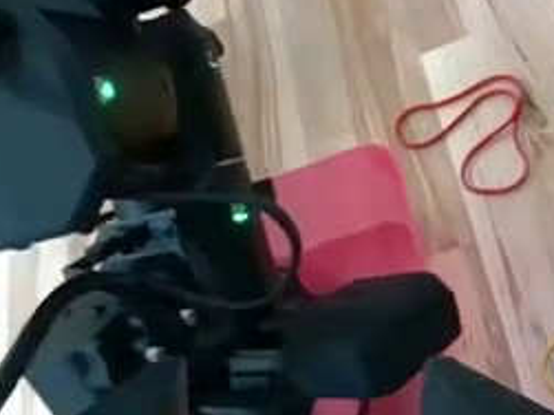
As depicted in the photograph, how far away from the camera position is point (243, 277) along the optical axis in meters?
0.25

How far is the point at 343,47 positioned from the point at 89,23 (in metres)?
0.34

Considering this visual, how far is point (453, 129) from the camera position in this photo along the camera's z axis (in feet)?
1.48

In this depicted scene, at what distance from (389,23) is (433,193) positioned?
0.15m

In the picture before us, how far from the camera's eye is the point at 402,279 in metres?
0.26

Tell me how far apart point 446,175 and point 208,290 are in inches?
9.16

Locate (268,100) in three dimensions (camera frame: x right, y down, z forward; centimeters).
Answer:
(-0.7, -7.6, 52.8)

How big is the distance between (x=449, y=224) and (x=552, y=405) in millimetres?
119

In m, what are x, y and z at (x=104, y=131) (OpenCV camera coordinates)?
(-0.048, -0.021, 0.201)

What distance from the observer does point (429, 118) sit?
462 millimetres

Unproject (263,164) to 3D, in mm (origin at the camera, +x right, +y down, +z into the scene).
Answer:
(-10, -29, 501)

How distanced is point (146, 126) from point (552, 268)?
0.26m

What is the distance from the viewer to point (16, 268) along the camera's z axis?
1.824ft

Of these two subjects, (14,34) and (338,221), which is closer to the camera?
(14,34)

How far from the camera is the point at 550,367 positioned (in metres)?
0.36

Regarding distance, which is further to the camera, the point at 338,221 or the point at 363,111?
the point at 363,111

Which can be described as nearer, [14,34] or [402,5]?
[14,34]

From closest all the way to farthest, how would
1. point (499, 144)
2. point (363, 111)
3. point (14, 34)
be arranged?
point (14, 34) < point (499, 144) < point (363, 111)

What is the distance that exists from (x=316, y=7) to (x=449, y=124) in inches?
6.29

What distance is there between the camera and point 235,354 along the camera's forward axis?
259 millimetres

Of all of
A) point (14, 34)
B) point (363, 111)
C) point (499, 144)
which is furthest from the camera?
point (363, 111)

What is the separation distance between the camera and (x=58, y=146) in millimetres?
199

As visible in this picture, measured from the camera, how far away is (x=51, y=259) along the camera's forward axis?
54.5 cm
